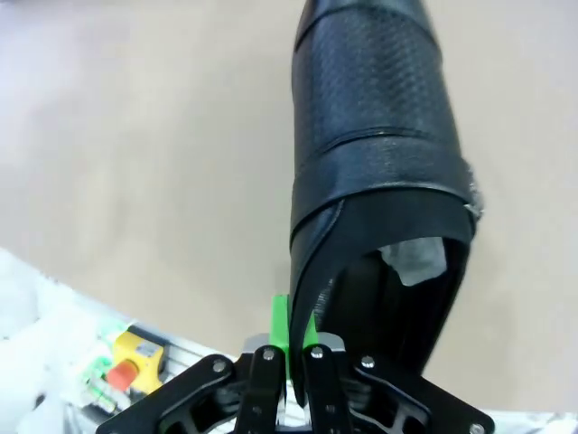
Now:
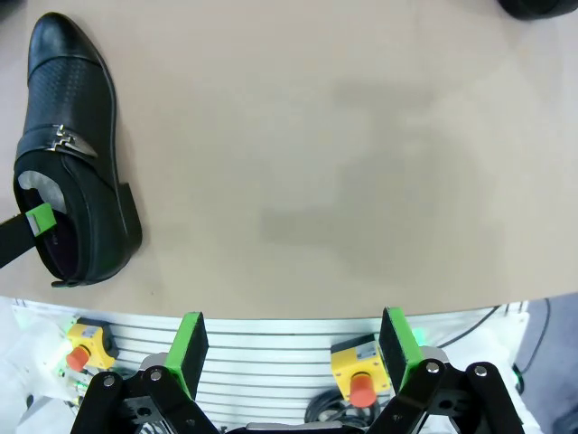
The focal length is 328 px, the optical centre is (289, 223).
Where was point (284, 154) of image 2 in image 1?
[529, 251]
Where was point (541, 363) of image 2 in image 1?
out of view
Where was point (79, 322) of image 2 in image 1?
[131, 331]
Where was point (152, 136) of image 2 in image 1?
hidden
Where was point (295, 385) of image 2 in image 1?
out of view
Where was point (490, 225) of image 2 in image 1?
out of view
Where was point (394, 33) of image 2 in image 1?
out of view
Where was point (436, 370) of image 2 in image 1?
on the gripper
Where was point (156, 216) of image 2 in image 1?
hidden
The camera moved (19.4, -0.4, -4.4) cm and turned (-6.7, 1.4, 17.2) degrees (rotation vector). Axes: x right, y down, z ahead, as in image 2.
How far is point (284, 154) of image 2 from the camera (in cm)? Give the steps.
Match in image 1: (529, 251)
Lens distortion: too large to triangulate
Estimated depth ≈ 27.0 cm
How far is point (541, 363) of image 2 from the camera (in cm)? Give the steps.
Match in image 1: out of view, so can't triangulate
Estimated depth ≈ 135.3 cm
